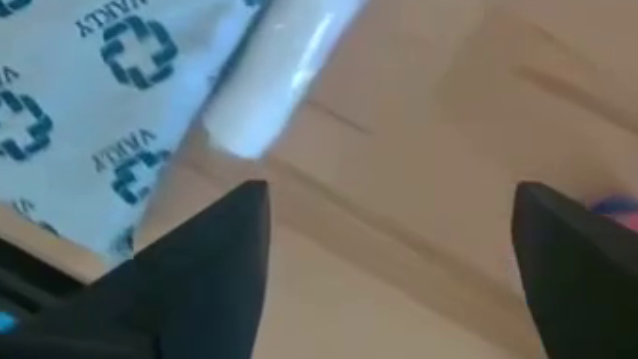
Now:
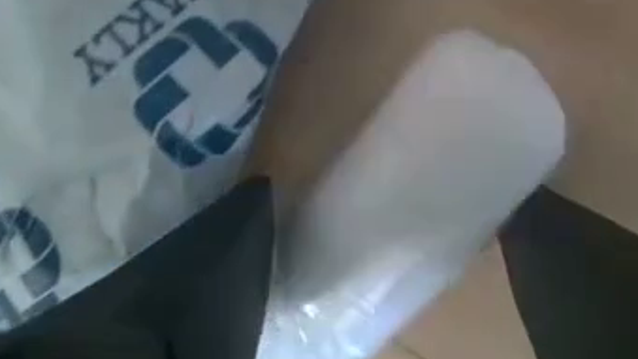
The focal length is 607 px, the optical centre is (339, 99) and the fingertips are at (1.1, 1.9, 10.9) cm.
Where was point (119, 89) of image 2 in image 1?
out of view
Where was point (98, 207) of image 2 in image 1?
[205, 25]
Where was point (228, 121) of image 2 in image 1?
out of view
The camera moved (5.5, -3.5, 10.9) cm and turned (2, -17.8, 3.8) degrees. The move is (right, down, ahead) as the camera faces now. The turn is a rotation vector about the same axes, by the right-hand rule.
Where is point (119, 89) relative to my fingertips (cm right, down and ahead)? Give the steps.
In image 1: out of view, so can't triangulate
Depth ≈ 9.0 cm
Right of the camera = (x - centre x) × depth / focal length = (119 - 339) × 9.0 / 607 = -3.3 cm
Down from the camera = (y - centre y) × depth / focal length = (89 - 99) × 9.0 / 607 = -0.1 cm
From the fingertips = (right, down, depth) - fingertips = (-3.3, -0.1, 9.0) - (1.1, 1.9, 10.9) = (-4.4, -2.0, -1.9) cm
Between the fingers? no
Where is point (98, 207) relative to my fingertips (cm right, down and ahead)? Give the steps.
In image 1: (205, 25)
Lens distortion: small
With the camera's turn undone = (205, 25) rotated by (-2, 17.8, -3.8) degrees = (392, 50)
Parallax in x = 392 - 98 = 294 px
Pixels from centre = 392 - 339 = 53 px
Depth = (focal length × move right - pixels from centre × move ahead) / parallax = (607 × 5.5 - 53 × 10.9) / 294 = (3338.5 - 577.7) / 294 = 2760.8 / 294 = 9.4 cm
Right of the camera = (x - centre x) × depth / focal length = (98 - 339) × 9.4 / 607 = -3.7 cm
Down from the camera = (y - centre y) × depth / focal length = (207 - 99) × 9.4 / 607 = 1.7 cm
From the fingertips = (right, down, depth) - fingertips = (-3.7, 1.7, 9.4) - (1.1, 1.9, 10.9) = (-4.8, -0.2, -1.5) cm
Between the fingers? maybe
